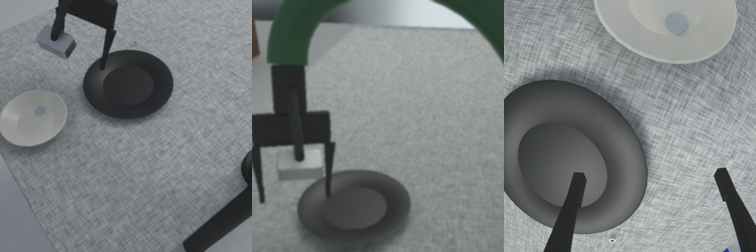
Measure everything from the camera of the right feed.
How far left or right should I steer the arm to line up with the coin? 2.9 cm to the right
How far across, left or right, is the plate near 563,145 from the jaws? 9.0 cm to the left
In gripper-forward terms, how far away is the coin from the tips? Around 9.7 cm
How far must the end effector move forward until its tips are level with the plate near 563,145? Around 5.0 cm
